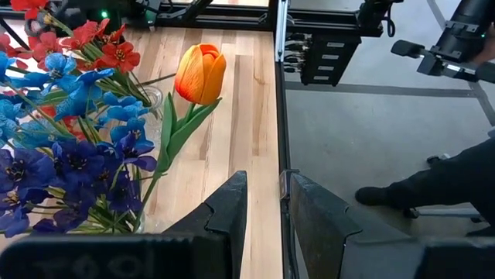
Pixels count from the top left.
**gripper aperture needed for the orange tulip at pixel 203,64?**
3.1 cm

